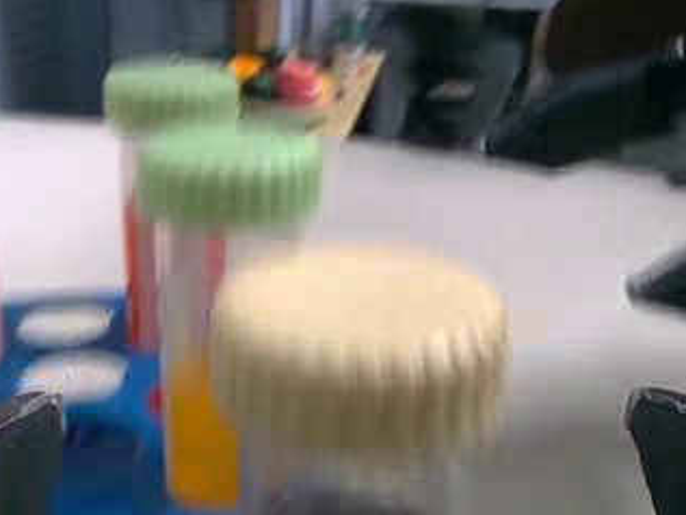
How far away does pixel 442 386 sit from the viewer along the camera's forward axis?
9.6 centimetres

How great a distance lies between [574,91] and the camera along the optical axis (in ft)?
0.791

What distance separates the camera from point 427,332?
10.0 centimetres

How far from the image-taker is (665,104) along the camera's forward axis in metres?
0.247

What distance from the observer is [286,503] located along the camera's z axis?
0.104 m

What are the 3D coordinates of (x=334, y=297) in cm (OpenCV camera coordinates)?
(-0.1, 0.5, 10.7)

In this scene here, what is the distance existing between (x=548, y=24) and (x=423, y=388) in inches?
32.52

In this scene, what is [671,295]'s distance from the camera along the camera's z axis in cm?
18.8

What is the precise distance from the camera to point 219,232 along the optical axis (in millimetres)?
159

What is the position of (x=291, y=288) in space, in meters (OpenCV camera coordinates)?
(-0.007, 0.004, 0.109)

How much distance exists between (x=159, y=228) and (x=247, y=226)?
0.017 m

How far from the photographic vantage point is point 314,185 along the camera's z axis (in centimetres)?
16.7

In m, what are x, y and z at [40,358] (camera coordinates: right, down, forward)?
(-0.089, 0.029, 0.242)

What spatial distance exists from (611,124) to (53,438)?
7.53 inches

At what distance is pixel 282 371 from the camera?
94 mm
